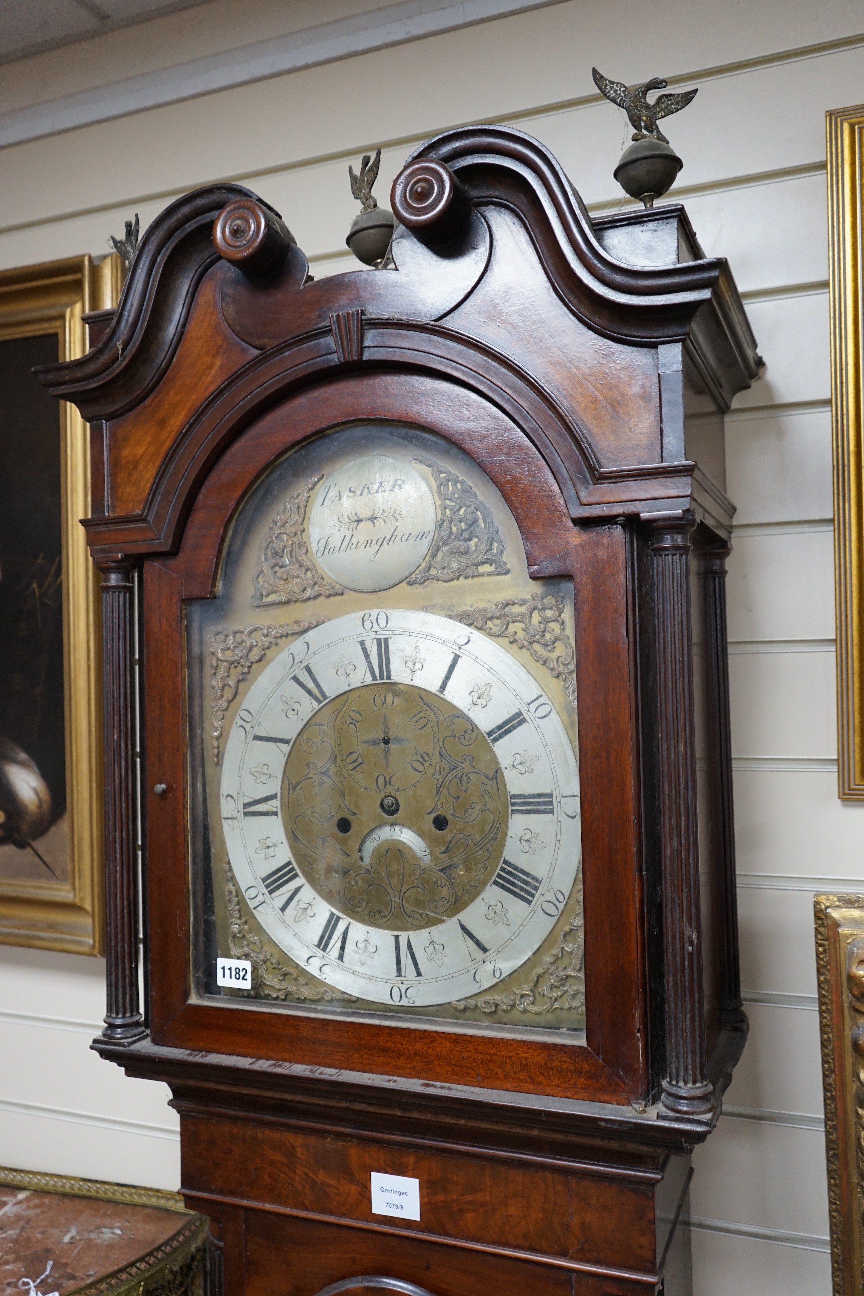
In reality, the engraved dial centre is 17.1 cm wide.
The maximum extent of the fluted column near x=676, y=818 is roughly 42.2 cm.
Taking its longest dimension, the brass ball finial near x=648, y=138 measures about 8.8 cm.
